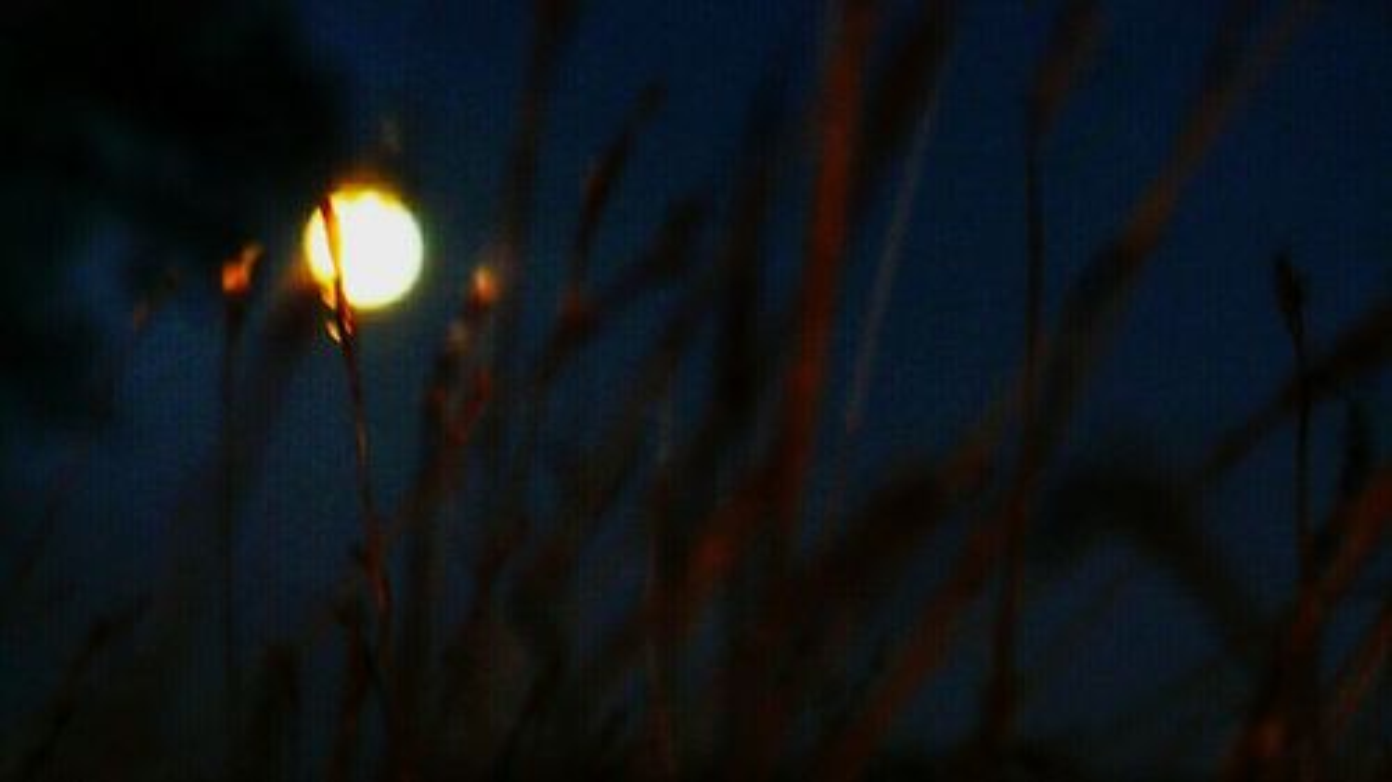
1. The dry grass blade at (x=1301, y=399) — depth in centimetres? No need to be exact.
150
